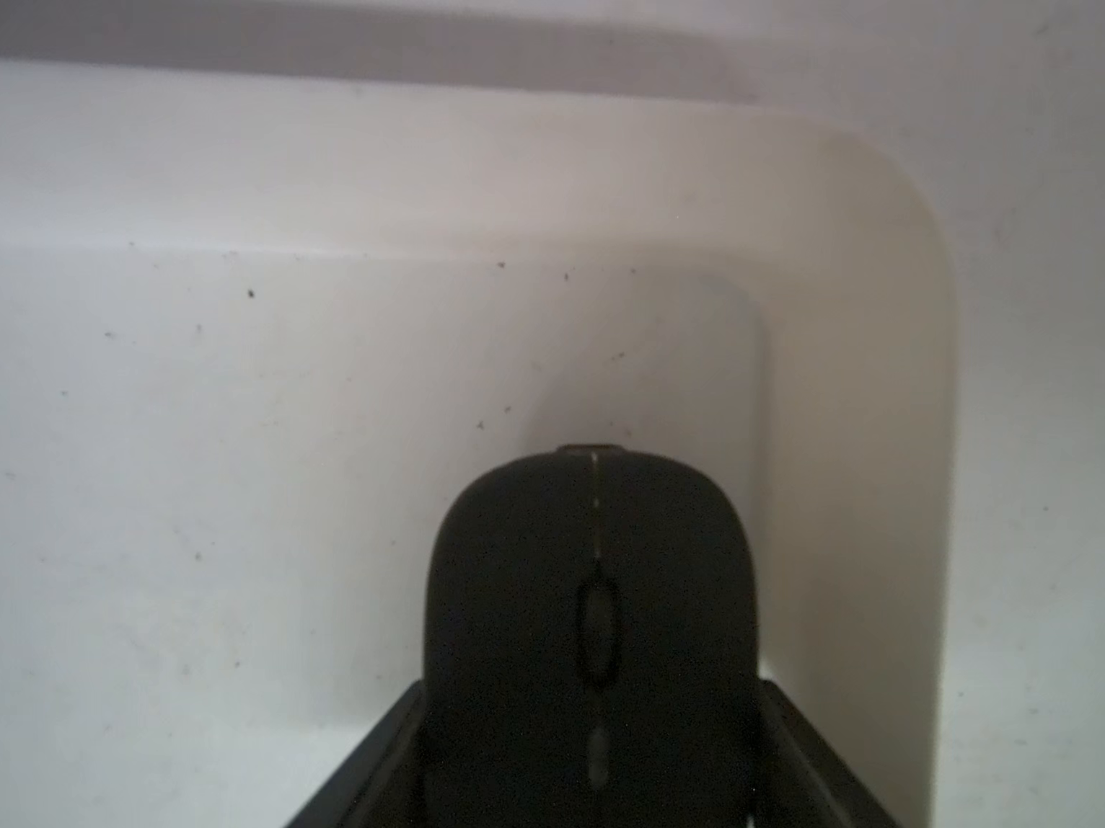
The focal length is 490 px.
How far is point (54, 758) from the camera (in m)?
0.098
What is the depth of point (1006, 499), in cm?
12.0
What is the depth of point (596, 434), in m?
0.105
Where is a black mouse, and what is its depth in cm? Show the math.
Location: (589, 733)
Opposite edges: (423, 655), (756, 655)
Span in pixels = 756 - 423 = 333 px
Actual span ≈ 5.1 cm
Distance from the camera = focal length * actual span / span in pixels = 490 * 5.1 / 333 = 7.5 cm
